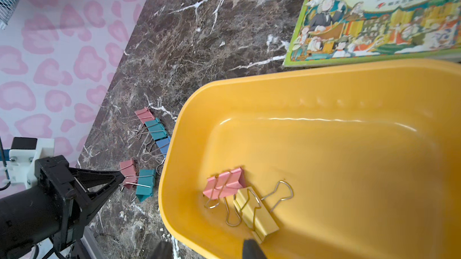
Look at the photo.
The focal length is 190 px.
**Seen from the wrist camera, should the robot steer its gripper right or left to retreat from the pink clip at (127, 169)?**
right

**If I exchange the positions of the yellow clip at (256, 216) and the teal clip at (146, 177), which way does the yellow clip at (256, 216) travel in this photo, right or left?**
left

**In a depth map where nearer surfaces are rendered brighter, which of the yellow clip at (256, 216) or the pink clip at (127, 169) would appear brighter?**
the yellow clip

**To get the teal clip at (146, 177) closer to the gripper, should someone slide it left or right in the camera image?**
right

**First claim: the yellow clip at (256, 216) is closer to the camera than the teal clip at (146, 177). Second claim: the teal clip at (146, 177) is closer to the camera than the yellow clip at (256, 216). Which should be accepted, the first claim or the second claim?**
the first claim

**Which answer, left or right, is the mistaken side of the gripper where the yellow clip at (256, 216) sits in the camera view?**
left

